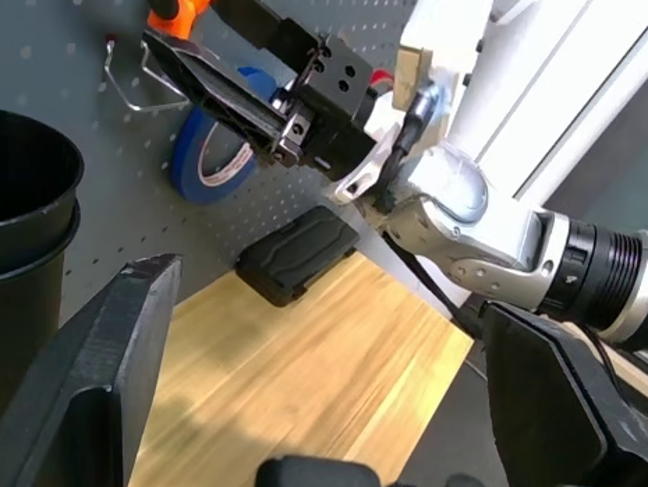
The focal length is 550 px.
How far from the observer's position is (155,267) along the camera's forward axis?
11.0cm

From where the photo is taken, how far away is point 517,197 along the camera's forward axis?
1.062 metres

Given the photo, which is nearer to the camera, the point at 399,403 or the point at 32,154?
the point at 32,154

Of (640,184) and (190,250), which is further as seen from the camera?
(640,184)

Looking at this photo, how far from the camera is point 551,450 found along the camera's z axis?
9.4 centimetres

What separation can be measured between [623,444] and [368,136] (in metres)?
0.246

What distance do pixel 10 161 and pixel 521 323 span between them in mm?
193

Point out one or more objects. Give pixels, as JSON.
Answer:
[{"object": "metal hook", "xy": [144, 66]}]

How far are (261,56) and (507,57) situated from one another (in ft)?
1.998

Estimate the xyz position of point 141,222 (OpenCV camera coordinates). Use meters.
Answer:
(-0.136, -0.015, 0.403)

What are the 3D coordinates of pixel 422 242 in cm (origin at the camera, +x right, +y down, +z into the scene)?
(6.4, 0.0, 36.4)

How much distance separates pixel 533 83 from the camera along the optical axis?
94.0 centimetres

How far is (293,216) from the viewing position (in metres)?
0.730

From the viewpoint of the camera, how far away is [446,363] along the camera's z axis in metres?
0.641

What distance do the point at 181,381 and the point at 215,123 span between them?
248mm

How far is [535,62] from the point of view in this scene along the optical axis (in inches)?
36.07

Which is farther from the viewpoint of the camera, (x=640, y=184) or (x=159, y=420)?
(x=640, y=184)

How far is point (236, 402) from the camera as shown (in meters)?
0.505
